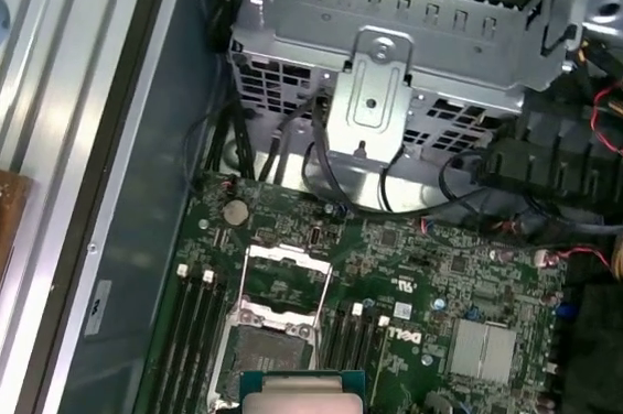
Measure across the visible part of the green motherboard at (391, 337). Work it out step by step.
Real size ~ 30.2 cm
Edges: (160, 313), (546, 353)
Apparent size = sqrt((546 - 160)**2 + (353 - 313)**2) = 388 px
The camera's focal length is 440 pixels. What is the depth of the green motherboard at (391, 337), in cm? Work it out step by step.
Distance = focal length * real size / apparent size = 440 * 30.2 / 388 = 34.2 cm
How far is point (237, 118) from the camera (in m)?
0.367
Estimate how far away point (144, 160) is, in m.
0.236
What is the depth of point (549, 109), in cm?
27.4
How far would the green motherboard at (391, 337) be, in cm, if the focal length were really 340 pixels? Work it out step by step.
Distance = focal length * real size / apparent size = 340 * 30.2 / 388 = 26.5 cm
